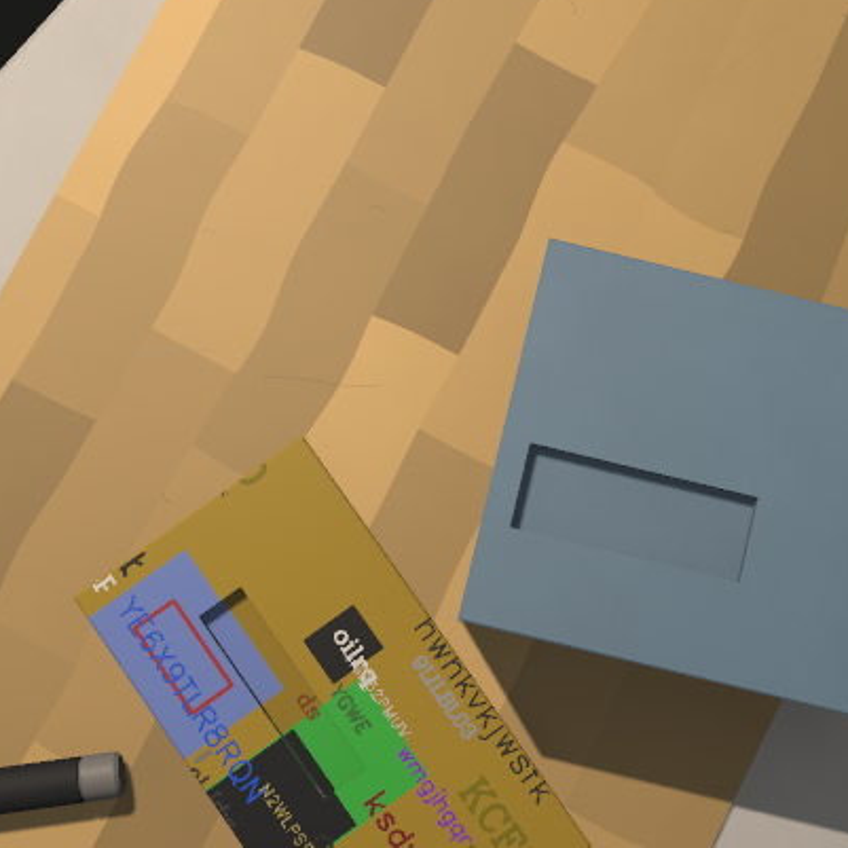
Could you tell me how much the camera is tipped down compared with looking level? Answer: 84°
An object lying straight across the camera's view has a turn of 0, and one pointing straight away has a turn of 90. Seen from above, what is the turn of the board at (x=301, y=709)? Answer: 55°
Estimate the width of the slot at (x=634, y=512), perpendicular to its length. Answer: 2.0 cm
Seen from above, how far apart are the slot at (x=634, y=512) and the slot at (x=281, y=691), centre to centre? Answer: 9.6 cm
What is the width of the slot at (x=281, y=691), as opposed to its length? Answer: 1.3 cm
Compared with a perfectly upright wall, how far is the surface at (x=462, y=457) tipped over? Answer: 90°
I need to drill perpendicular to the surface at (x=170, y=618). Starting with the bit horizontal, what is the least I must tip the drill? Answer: 90°
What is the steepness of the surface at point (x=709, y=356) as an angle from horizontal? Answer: 0°
